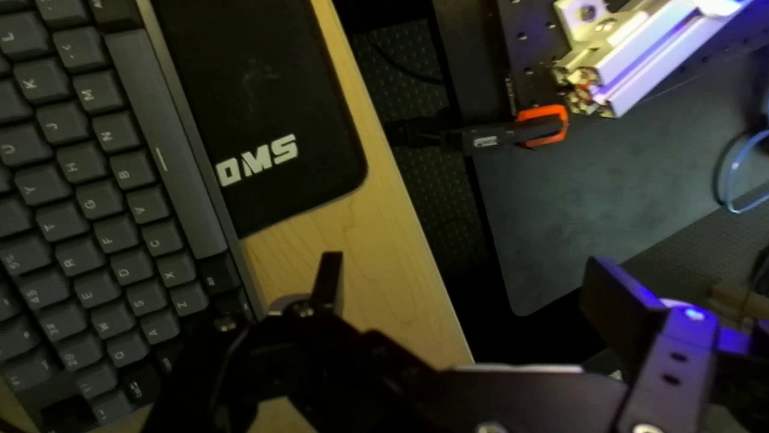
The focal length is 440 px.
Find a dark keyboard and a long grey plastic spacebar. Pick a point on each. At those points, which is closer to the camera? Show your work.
Dark keyboard: pixel (118, 253), depth ≈ 22.7 cm
Long grey plastic spacebar: pixel (129, 46), depth ≈ 20.2 cm
Comparison: 20.2 < 22.7
Closer to the camera: long grey plastic spacebar
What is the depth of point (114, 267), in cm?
22.5
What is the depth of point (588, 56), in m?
0.315
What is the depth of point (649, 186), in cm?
43.1
